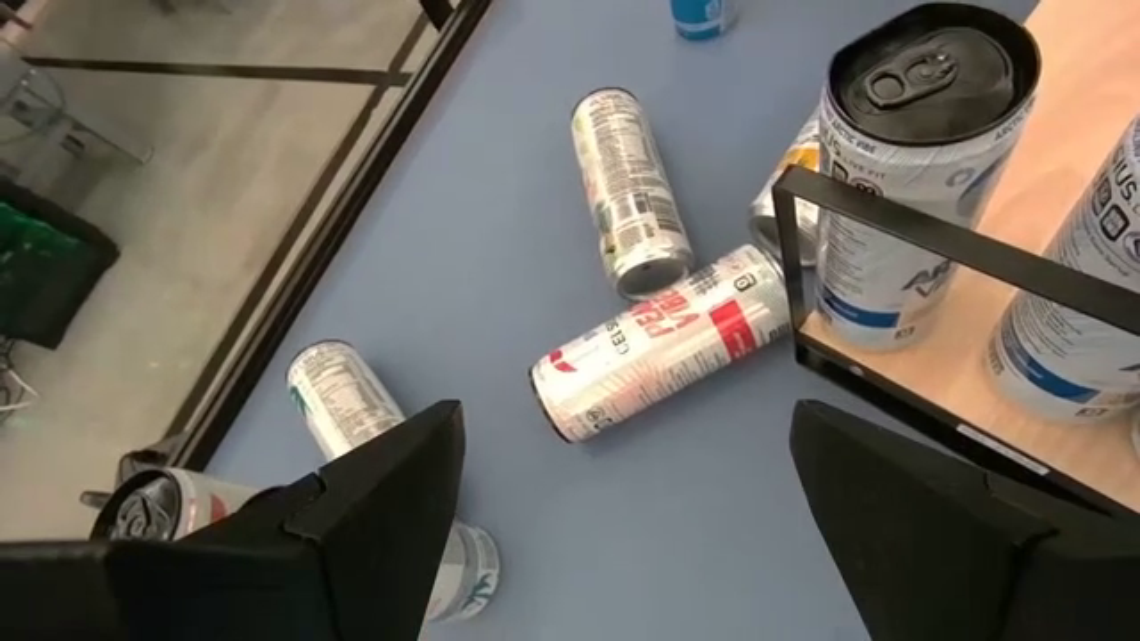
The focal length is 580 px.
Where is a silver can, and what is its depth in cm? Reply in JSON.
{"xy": [627, 193], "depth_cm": 37.3}
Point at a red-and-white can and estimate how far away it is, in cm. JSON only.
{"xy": [663, 344], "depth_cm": 32.3}
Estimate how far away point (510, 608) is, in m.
0.345
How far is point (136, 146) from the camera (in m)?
2.618
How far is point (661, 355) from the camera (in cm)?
32.4
